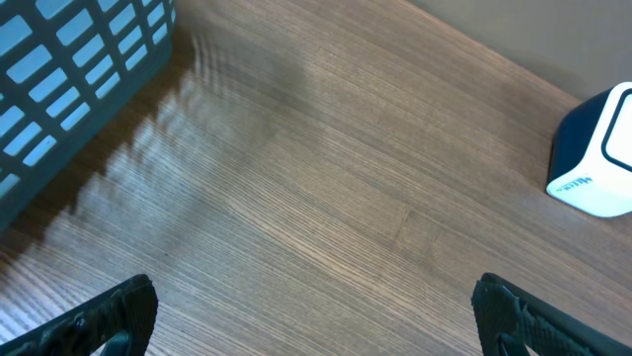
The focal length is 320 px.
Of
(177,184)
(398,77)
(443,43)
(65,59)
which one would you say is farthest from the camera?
(443,43)

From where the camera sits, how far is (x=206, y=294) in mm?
275

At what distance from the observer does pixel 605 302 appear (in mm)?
344

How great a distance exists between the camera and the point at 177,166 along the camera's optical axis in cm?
31.0

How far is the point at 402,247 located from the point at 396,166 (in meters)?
0.089

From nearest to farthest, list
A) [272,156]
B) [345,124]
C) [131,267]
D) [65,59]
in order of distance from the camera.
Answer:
[65,59] → [131,267] → [272,156] → [345,124]

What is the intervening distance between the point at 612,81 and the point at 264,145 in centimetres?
45.8

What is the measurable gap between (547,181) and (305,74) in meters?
0.318

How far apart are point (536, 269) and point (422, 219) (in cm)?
13.8

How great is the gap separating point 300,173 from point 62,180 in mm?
217

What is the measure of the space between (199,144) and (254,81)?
0.317 ft

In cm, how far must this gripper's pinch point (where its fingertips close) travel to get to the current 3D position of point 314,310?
20.9

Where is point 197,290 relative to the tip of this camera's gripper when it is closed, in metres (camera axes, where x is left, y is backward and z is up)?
(0.101, -0.180, -0.062)

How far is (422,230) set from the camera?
1.095 feet

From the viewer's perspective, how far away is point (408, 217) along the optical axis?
1.104 ft

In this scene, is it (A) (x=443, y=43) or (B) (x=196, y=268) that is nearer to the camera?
(B) (x=196, y=268)

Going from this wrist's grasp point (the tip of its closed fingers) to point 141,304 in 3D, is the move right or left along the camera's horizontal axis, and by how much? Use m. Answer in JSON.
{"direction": "left", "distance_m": 0.048}

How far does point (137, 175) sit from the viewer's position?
0.299 meters

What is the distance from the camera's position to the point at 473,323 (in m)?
0.309

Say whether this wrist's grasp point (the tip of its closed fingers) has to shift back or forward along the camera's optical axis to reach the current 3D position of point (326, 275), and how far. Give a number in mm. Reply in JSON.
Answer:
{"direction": "forward", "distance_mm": 204}

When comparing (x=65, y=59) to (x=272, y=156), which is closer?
(x=65, y=59)

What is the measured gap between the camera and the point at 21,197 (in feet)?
0.837

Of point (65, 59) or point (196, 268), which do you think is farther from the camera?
point (196, 268)

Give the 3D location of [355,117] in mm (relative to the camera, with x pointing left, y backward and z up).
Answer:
(-44, -368, 71)

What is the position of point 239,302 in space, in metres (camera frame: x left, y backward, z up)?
(0.067, -0.278, -0.107)

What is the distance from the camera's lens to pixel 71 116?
0.249m

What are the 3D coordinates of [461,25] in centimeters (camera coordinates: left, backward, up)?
(-20.6, -45.0, 21.7)
